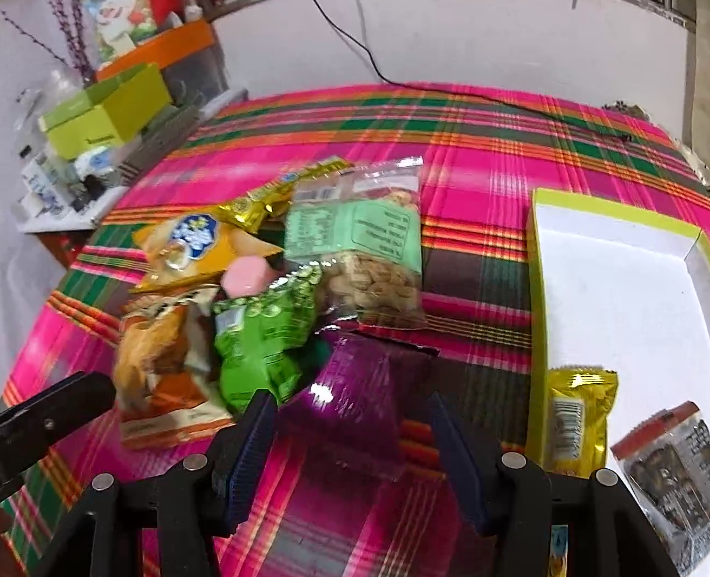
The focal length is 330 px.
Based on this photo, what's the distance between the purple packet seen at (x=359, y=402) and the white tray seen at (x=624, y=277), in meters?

About 0.185 m, straight-line.

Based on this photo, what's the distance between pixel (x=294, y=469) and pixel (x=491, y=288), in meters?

About 0.147 m, straight-line.

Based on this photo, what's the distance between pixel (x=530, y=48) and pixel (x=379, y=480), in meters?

About 0.677 m, straight-line.

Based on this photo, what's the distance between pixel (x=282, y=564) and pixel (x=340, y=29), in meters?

About 0.767 m, straight-line.

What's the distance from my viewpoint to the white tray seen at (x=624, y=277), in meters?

Around 0.164 m.

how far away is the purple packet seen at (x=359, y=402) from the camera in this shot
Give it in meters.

About 0.128 m from the camera.

